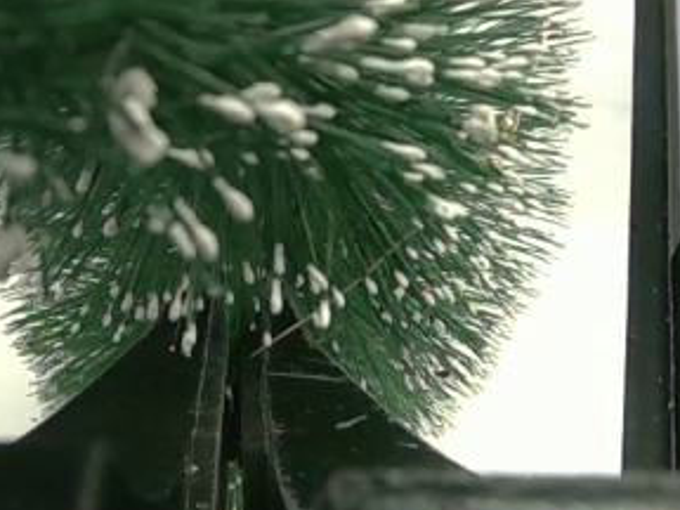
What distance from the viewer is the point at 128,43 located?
0.08 m

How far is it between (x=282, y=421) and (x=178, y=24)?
0.04 metres

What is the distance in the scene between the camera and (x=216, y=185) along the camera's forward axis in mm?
94

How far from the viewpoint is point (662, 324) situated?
48.0 cm

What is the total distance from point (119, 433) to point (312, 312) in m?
0.04

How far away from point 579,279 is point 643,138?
120 mm

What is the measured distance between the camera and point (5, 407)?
15.96 inches

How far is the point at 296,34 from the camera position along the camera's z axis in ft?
0.29

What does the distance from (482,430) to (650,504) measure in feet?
1.32

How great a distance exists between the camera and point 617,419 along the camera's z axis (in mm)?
441

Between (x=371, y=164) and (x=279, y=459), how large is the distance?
40 millimetres

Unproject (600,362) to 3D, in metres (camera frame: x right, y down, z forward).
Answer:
(0.121, 0.049, 0.458)

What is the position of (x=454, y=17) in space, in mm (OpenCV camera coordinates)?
(12, -26, 101)

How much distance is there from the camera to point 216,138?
8.8 centimetres

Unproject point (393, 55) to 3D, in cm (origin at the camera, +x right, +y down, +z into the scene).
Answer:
(0.5, -2.1, 9.6)

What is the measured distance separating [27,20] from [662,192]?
1.636 ft

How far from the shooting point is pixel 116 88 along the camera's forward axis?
0.08 m

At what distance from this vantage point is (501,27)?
106 millimetres

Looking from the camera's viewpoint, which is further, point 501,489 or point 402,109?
point 402,109
